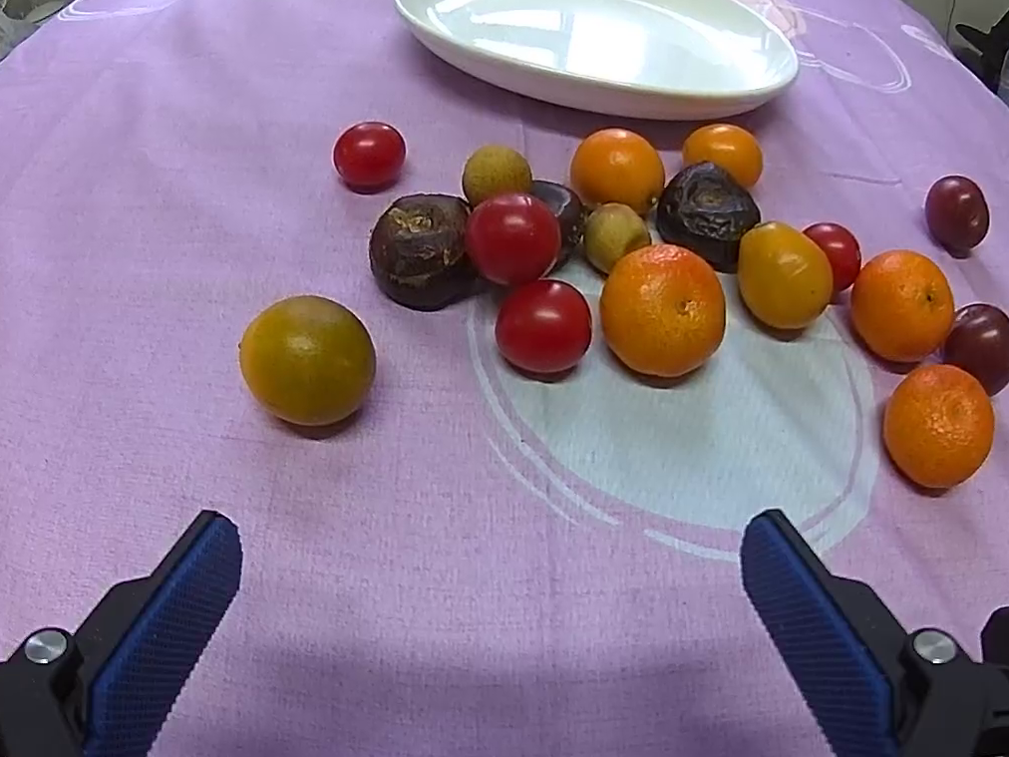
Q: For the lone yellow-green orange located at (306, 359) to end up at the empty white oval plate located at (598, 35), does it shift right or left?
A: right
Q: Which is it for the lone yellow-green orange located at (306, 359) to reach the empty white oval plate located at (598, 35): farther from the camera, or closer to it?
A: farther
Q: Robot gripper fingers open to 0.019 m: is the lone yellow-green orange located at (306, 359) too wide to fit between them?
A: Yes
